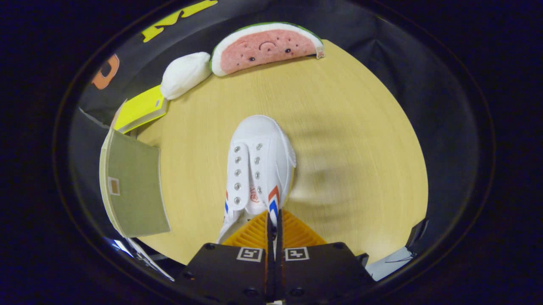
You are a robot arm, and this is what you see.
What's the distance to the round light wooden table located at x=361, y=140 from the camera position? About 20.3 centimetres.
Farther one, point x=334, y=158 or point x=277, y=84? Point x=277, y=84 is deeper.
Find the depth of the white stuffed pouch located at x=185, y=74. Close to 23.3 centimetres.
